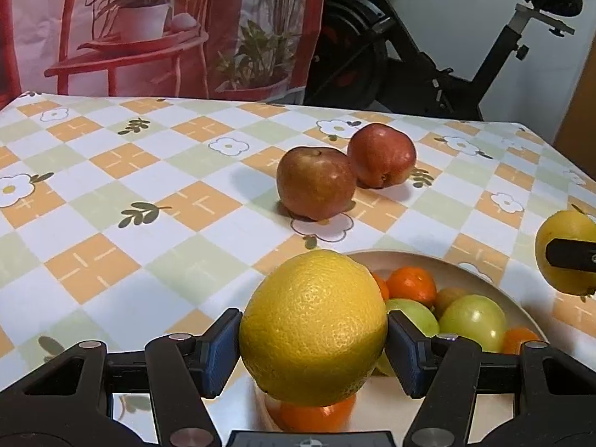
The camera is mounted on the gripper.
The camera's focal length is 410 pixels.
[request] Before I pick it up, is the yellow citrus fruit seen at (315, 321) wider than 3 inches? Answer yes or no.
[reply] no
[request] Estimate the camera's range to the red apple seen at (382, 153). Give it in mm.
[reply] Somewhere near 384 millimeters.
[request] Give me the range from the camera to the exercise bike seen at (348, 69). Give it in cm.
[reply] Around 144.4 centimeters.
